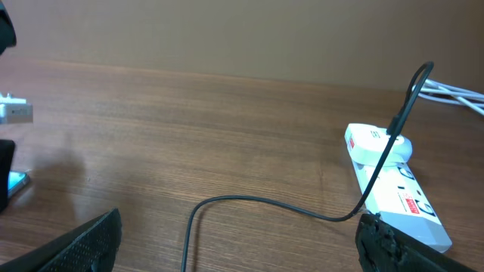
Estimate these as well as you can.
the phone depth: 11.4in.
the phone side relative to gripper (left/right): Left.
